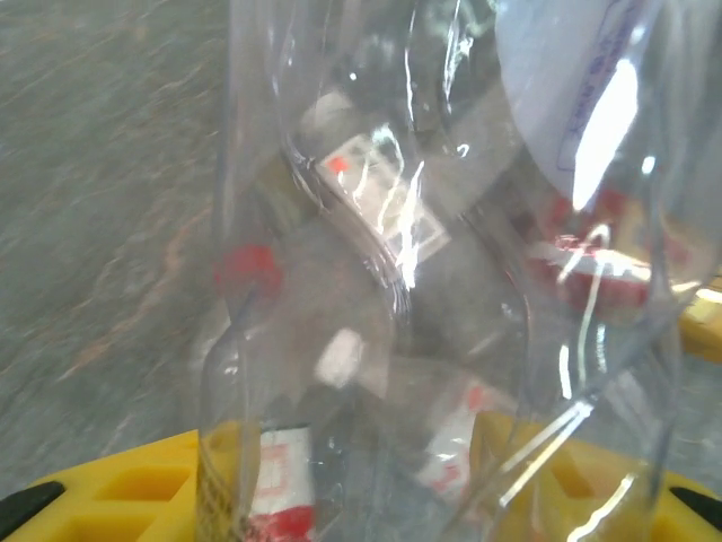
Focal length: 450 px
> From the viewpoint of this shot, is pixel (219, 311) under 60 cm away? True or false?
True
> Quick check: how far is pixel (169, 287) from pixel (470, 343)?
About 20.1 cm.
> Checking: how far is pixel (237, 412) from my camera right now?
Pixel (237, 412) sits about 26.2 cm away.
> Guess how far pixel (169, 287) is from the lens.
Pixel (169, 287) sits about 29.3 cm away.
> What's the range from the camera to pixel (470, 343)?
It's about 28.5 cm away.
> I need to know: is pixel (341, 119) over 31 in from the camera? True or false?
False
